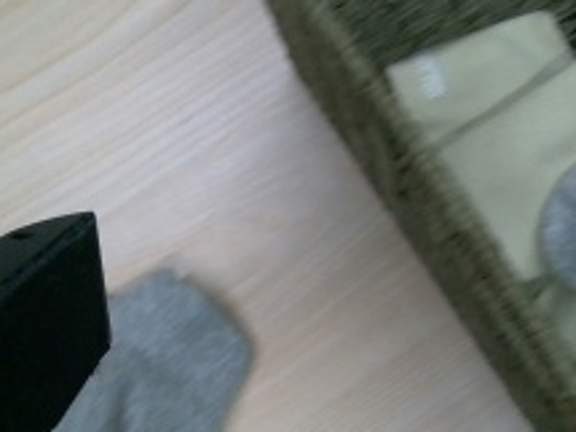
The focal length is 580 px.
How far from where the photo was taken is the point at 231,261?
264 mm

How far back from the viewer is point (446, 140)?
223mm

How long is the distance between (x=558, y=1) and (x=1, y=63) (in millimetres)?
261

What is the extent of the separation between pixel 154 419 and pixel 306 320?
7.4 centimetres

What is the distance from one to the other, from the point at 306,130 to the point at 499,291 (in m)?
0.15

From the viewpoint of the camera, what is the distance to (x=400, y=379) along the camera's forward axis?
0.25m

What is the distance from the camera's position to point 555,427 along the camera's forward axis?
177mm

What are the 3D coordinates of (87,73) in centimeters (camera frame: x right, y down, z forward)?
(-9.3, -6.7, 28.7)

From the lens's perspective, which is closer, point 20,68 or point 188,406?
point 188,406

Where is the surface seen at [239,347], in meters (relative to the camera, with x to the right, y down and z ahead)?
(-0.020, 0.056, 0.250)

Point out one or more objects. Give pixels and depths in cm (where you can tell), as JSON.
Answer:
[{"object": "basket wall", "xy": [424, 207]}, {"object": "table sock", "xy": [156, 406], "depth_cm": 24.1}]

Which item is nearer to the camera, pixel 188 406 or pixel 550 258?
pixel 550 258

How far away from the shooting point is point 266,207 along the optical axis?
26.5cm

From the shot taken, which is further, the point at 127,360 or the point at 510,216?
the point at 127,360

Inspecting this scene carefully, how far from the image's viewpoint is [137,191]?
276mm

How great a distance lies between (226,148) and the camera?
271 mm

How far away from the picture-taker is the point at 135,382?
0.24 meters

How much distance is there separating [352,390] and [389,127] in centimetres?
14.2
